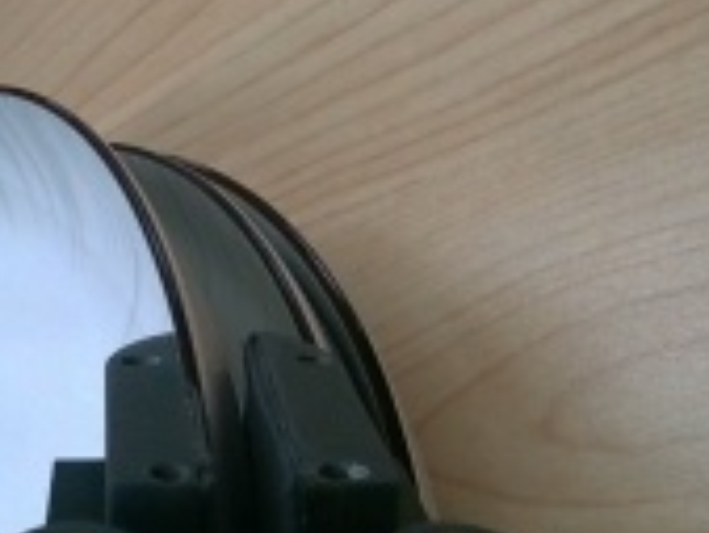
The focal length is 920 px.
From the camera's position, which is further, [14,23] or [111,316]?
[14,23]

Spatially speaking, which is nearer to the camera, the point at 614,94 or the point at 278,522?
the point at 278,522

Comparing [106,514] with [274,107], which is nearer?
[106,514]

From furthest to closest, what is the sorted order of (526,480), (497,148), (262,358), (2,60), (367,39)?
1. (2,60)
2. (367,39)
3. (497,148)
4. (526,480)
5. (262,358)

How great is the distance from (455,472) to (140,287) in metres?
0.057

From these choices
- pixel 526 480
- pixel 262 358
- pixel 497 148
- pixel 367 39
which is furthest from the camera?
pixel 367 39

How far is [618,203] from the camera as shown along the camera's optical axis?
0.438 feet

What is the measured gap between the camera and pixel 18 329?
17.1cm

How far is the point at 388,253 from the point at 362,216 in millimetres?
10

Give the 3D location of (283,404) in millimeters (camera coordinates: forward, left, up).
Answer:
(84, 7, -13)

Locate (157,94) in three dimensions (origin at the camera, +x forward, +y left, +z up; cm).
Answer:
(21.9, 4.7, 4.1)

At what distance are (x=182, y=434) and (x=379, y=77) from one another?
10.6 cm

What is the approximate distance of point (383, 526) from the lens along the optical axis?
0.075 metres

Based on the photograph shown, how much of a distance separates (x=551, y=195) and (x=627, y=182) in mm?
11

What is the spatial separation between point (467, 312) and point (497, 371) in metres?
0.011

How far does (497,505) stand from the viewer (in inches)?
5.12

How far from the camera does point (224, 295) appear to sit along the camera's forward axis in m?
0.104

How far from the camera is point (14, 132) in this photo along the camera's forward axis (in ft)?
0.518

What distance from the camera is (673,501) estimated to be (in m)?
0.116

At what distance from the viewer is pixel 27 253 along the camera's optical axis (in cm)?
16.8

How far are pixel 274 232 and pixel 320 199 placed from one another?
40mm

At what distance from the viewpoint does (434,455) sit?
0.139 metres

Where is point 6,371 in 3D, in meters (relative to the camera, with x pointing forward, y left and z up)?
(0.172, 0.069, -0.020)
